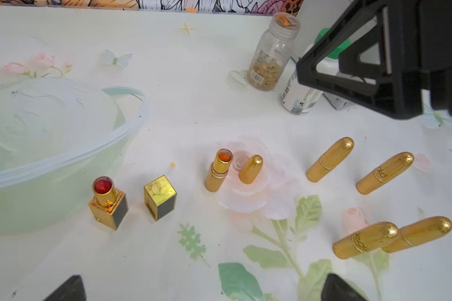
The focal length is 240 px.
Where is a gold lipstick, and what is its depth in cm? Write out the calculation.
Pixel: (398, 164)
Edges: (359, 191), (412, 154)
Apparent span = sqrt((412 - 359)**2 + (191 - 154)**2) = 65 px
Physical span ~ 7.2 cm
Depth = focal length * physical span / apparent span = 240 * 7.2 / 65 = 26.6 cm
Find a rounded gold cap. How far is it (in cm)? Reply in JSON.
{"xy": [248, 173], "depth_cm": 28.1}
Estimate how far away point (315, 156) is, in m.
0.338
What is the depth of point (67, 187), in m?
0.252
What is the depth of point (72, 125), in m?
0.293
